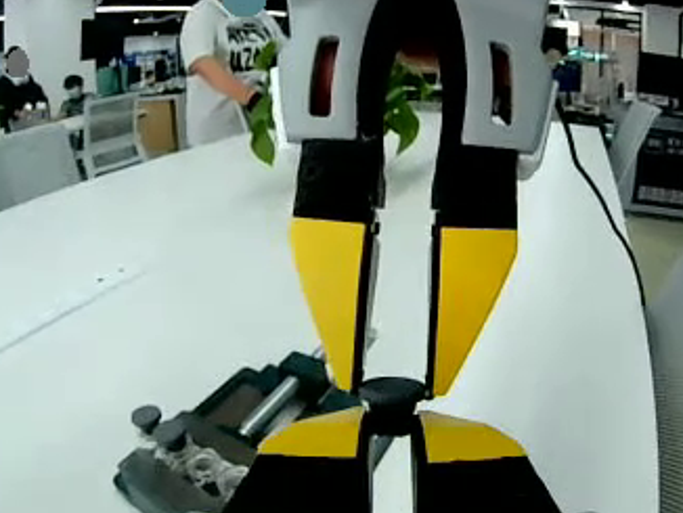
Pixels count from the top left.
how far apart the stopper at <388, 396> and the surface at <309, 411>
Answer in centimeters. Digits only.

17.9

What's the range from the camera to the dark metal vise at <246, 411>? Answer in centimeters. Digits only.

27.5

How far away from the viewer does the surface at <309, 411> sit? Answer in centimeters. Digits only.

27.9

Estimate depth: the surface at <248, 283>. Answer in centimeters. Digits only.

49.6

